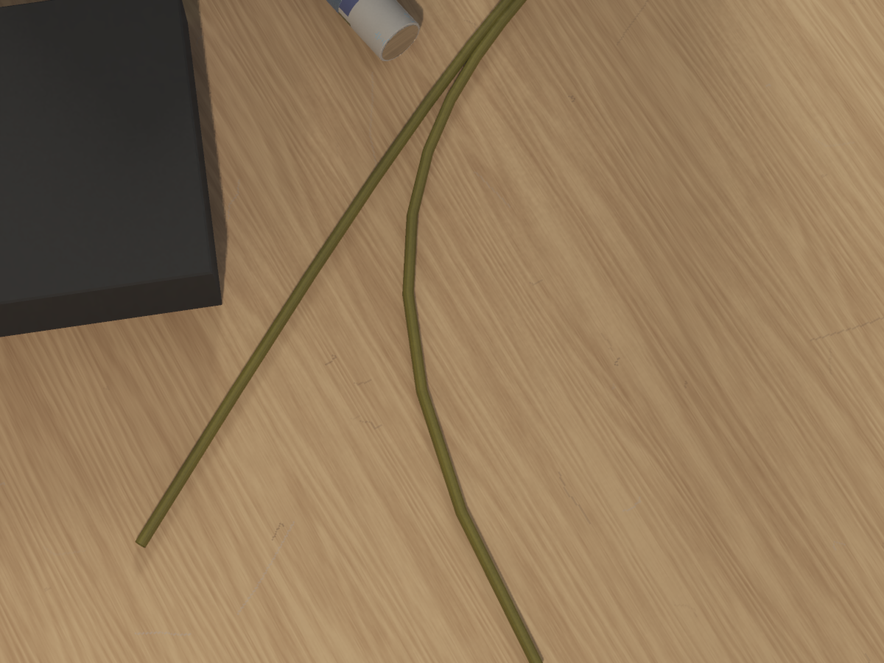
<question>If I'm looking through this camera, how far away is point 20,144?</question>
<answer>From the lens, point 20,144 is about 763mm away.</answer>
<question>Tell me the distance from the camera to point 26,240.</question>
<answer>Looking through the camera, point 26,240 is about 749mm away.</answer>
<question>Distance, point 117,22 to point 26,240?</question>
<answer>The vector from point 117,22 to point 26,240 has a length of 98mm.</answer>
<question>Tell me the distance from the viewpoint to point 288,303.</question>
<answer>In this image, the depth of point 288,303 is roughly 770mm.</answer>
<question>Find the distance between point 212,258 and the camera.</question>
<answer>Point 212,258 sits 756mm from the camera.</answer>
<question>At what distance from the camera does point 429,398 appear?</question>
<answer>The photo places point 429,398 at a depth of 756mm.</answer>
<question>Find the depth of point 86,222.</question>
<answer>The depth of point 86,222 is 751mm.</answer>
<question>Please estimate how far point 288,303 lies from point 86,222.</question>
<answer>Between point 288,303 and point 86,222, the distance is 83mm.</answer>
